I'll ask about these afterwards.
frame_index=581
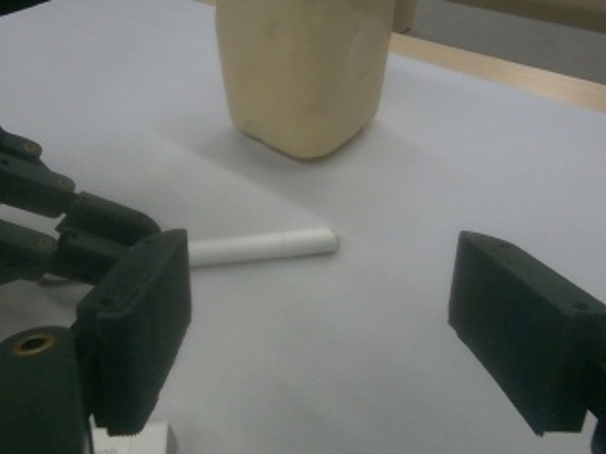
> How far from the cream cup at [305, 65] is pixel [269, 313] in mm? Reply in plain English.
Pixel [269, 313] and the cream cup at [305, 65] are 126mm apart.
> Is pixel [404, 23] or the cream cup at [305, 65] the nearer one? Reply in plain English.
Between pixel [404, 23] and the cream cup at [305, 65], the one that comes first in depth is the cream cup at [305, 65].
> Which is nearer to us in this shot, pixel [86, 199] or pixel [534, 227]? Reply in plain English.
Of pixel [86, 199] and pixel [534, 227], the shallower in depth is pixel [86, 199].
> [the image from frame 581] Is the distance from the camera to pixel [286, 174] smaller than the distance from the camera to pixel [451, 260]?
No
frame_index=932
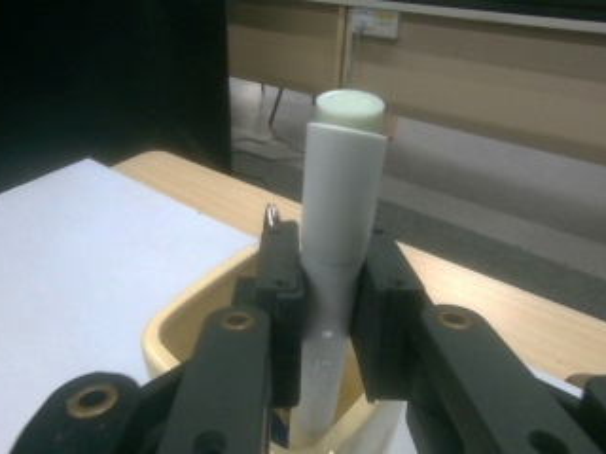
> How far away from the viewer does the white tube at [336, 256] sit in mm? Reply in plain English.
From the viewpoint of this photo, the white tube at [336, 256] is 81mm away.
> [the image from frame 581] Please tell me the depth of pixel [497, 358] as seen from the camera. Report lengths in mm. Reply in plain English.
The z-distance from the camera to pixel [497, 358] is 86mm.
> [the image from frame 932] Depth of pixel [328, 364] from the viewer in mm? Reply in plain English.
The distance between the lens and pixel [328, 364] is 94mm.
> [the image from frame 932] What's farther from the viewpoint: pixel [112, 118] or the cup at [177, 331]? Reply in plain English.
For pixel [112, 118] versus the cup at [177, 331], the deeper object is pixel [112, 118].
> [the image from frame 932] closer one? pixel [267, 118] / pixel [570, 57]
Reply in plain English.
For pixel [267, 118] versus pixel [570, 57], closer to the camera is pixel [570, 57].
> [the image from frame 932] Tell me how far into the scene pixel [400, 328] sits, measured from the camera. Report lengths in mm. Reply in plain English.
In camera coordinates, pixel [400, 328] has a depth of 75mm.
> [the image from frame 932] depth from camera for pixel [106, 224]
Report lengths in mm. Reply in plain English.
Pixel [106, 224] appears at a camera distance of 382mm.
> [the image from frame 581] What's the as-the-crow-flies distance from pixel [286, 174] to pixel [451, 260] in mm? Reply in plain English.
Between pixel [286, 174] and pixel [451, 260], the distance is 108mm.
